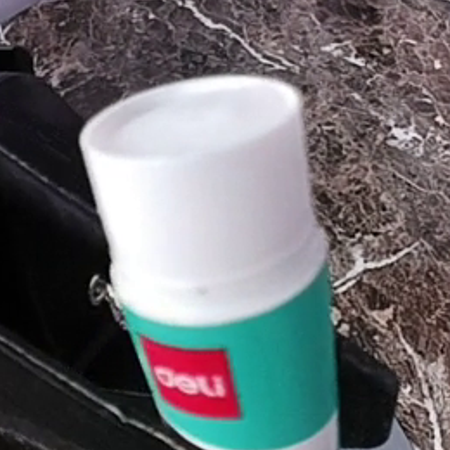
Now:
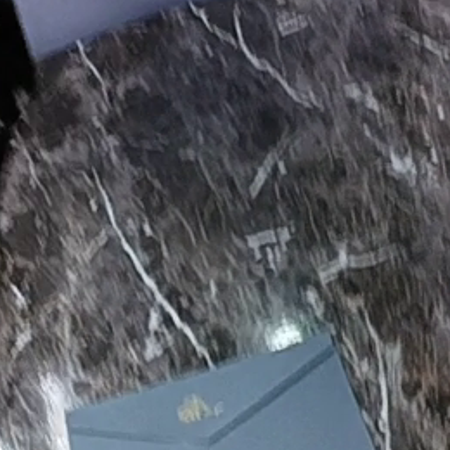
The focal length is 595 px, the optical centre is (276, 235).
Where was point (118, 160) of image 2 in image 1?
hidden
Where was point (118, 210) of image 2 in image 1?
hidden
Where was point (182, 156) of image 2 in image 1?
hidden
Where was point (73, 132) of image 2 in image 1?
hidden
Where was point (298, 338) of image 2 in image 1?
hidden
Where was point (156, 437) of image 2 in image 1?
out of view
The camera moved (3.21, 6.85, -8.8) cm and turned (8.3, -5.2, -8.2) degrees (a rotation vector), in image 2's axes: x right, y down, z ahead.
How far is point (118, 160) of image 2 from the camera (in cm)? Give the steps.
Same point in image 1: hidden, so can't triangulate
Estimated depth ≈ 60.0 cm
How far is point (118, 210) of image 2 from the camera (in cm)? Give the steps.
Same point in image 1: hidden, so can't triangulate
Estimated depth ≈ 55.9 cm
